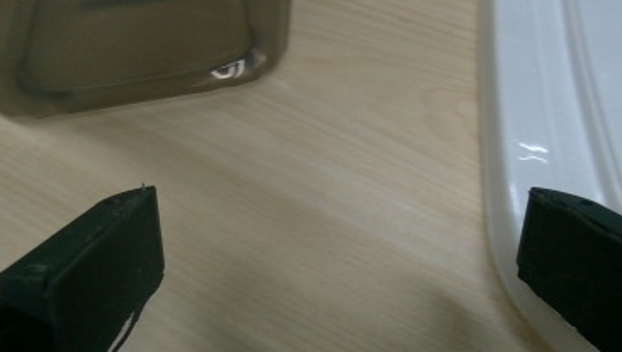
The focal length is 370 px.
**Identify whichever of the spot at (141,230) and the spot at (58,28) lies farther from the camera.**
The spot at (58,28).

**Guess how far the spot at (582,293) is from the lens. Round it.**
7 cm.

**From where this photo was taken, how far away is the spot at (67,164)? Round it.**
13 cm.

